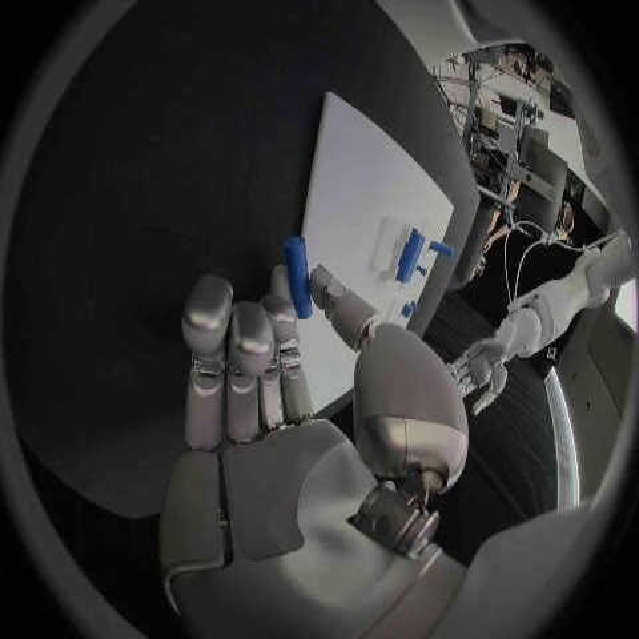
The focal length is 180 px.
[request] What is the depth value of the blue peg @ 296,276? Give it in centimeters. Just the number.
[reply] 12
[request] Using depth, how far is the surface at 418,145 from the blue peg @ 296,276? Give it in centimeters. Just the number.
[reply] 21
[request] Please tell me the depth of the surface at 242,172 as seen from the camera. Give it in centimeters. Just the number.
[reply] 9
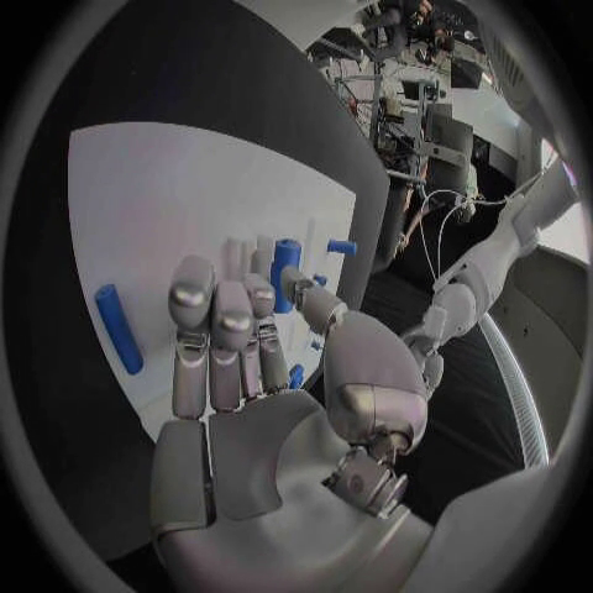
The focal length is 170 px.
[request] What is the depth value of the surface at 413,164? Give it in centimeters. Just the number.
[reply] 84
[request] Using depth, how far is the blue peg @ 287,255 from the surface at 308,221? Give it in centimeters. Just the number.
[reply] 7
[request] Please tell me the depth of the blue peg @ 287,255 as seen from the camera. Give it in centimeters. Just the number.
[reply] 15
